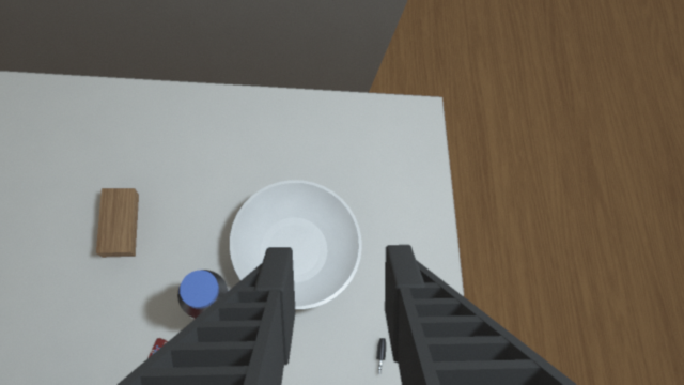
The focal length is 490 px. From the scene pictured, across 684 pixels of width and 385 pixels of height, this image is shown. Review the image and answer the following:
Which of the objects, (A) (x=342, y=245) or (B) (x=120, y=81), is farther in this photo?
(B) (x=120, y=81)

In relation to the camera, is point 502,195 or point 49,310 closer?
point 49,310

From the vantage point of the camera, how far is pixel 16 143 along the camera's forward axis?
524mm

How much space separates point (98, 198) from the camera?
0.520 metres

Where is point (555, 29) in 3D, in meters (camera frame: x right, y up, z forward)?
(0.694, 0.531, 1.610)

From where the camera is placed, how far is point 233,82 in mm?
1058

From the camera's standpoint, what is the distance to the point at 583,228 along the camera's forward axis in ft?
4.555

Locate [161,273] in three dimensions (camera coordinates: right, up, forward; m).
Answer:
(-0.184, -0.083, 0.507)

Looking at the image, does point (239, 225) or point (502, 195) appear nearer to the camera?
point (239, 225)

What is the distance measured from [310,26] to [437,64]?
0.696m

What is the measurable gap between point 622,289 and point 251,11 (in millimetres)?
1194

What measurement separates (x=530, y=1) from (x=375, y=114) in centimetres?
129.2

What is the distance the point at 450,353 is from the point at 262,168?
1.610 feet

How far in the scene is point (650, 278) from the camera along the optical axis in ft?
4.503

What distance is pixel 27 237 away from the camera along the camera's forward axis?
0.496 metres

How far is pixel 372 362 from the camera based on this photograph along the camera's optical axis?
0.513 m

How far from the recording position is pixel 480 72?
4.935ft
